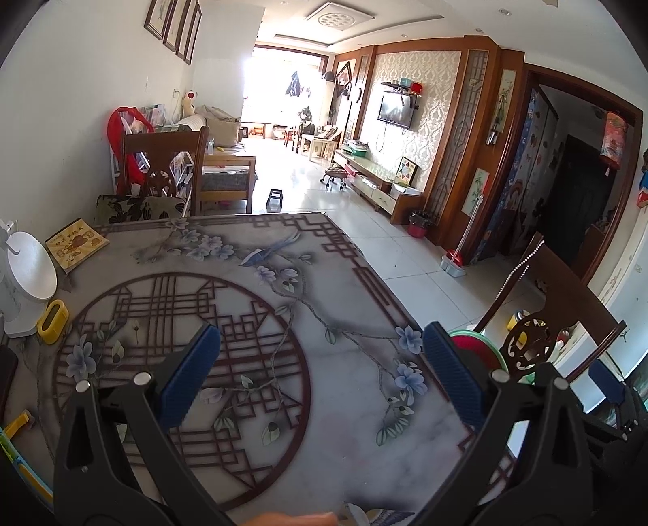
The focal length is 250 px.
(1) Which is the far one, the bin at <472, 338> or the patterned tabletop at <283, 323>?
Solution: The bin.
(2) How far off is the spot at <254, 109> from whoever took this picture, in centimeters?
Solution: 453.0 cm.
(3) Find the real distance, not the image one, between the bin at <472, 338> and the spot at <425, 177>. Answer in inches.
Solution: 99.9 in.
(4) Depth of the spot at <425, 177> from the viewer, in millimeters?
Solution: 2674 mm.
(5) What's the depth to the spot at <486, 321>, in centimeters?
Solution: 65.9 cm.
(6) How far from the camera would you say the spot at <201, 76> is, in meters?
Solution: 2.510 m.
